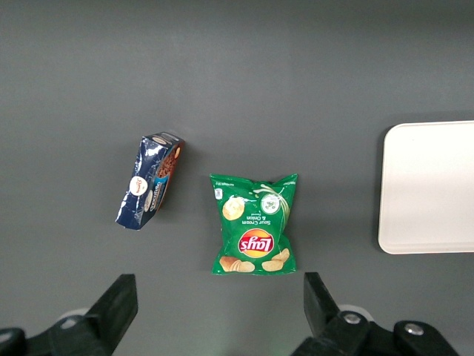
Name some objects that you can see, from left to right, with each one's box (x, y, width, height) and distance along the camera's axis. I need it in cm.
green chip bag: [210, 174, 88, 101]; 51.5 cm
white plastic tray: [378, 121, 96, 133]; 56.4 cm

